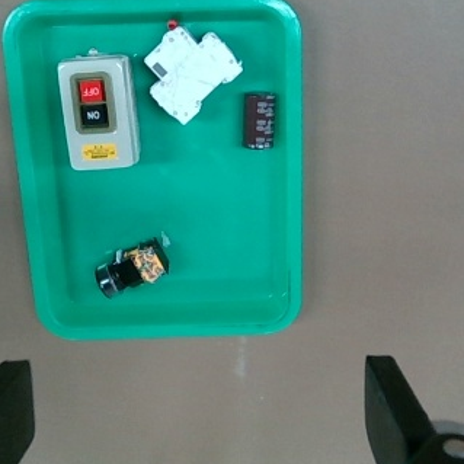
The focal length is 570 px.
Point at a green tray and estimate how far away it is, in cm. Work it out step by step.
Pixel: (224, 200)
Edge pixels: (19, 170), (301, 161)
Size in pixels = √((301 - 19)² + (170 - 161)²) = 282 px
Physical size ≈ 26.3 cm
Distance = focal length · physical size / size in pixels = 570 · 26.3 / 282 = 53.2 cm
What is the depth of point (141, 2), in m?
0.50
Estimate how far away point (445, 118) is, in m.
0.55
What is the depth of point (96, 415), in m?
0.63
